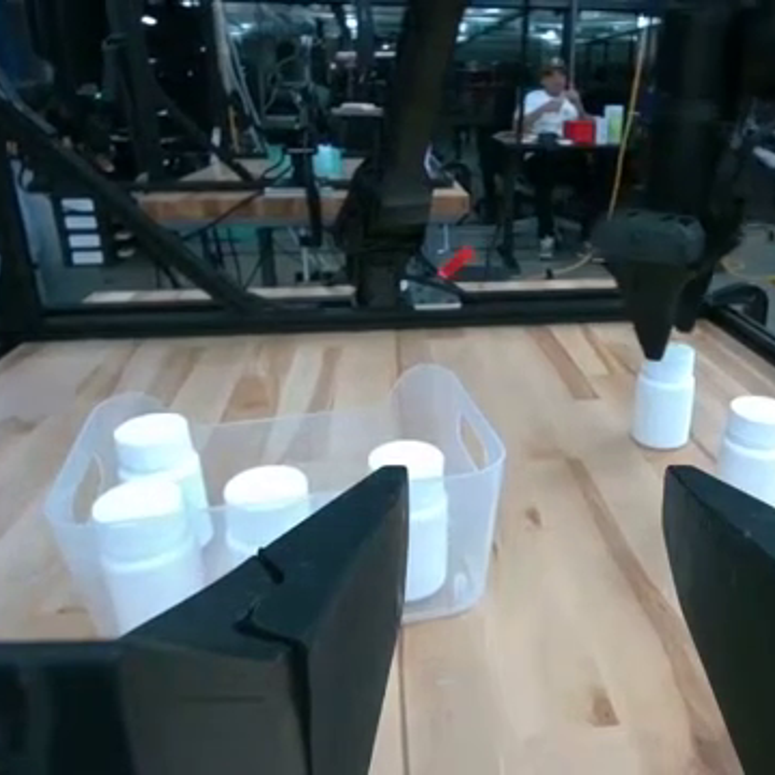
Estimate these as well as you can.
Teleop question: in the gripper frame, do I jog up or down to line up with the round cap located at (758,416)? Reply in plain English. In gripper coordinates, the vertical direction toward the round cap located at (758,416) is down.
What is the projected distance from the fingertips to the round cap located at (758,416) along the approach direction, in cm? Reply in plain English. The forward offset of the round cap located at (758,416) from the gripper's fingertips along the approach axis is 26.8 cm.
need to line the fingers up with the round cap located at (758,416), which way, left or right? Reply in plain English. With respect to the fingers, the round cap located at (758,416) is located on the right.
